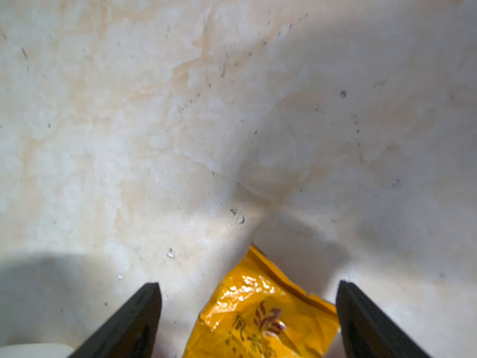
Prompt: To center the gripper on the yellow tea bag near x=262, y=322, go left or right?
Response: With respect to the fingers, the yellow tea bag near x=262, y=322 is located on the right.

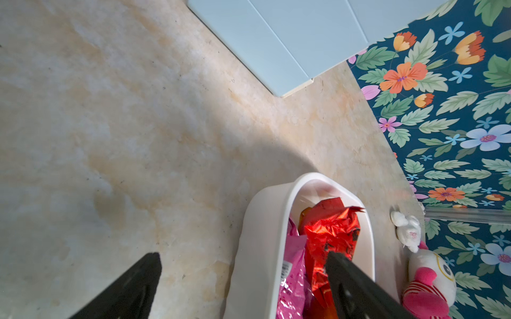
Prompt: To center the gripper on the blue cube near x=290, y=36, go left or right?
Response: With respect to the fingers, the blue cube near x=290, y=36 is located on the right.

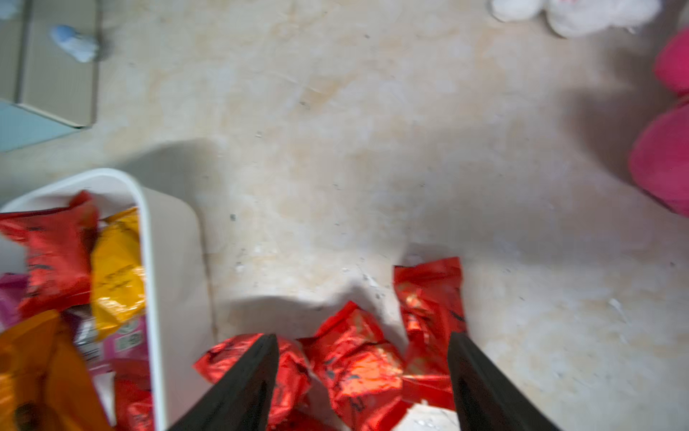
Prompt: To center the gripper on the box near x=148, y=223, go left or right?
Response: With respect to the fingers, the box near x=148, y=223 is located on the left.

